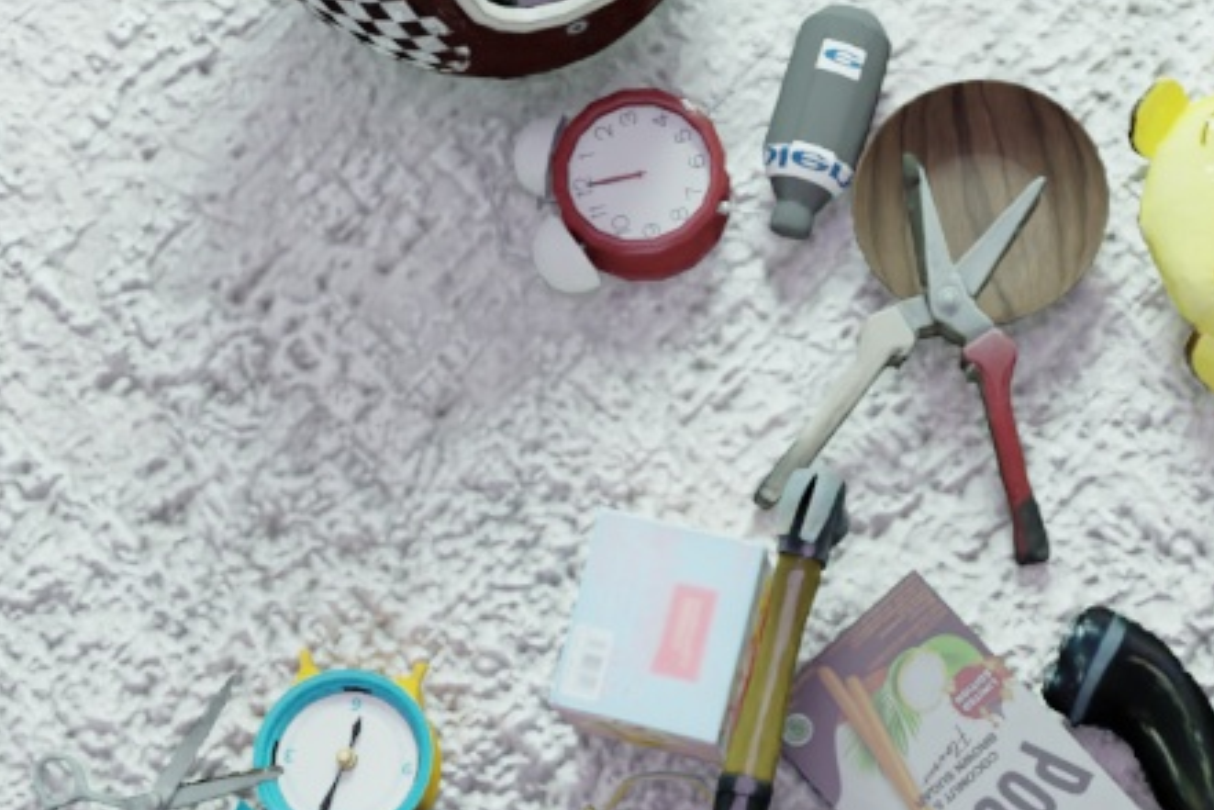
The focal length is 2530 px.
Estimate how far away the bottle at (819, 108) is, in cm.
119.4
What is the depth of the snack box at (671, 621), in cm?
113.7
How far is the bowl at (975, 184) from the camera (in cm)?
118.6
